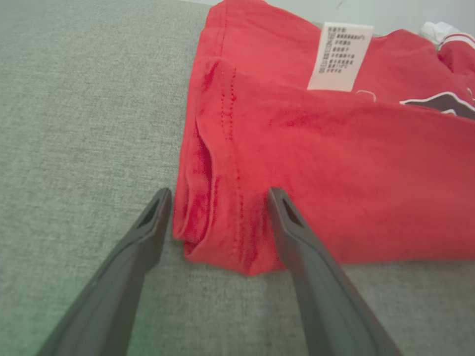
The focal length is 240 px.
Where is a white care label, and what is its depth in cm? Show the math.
Location: (339, 57)
Edges: (332, 90), (349, 23)
Apparent span = sqrt((349 - 332)^2 + (90 - 23)^2) = 69 px
Physical span ≈ 3.5 cm
Depth = focal length * physical span / apparent span = 240 * 3.5 / 69 = 12.2 cm
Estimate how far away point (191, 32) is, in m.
0.196
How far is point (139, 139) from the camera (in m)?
0.118
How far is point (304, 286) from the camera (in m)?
0.070
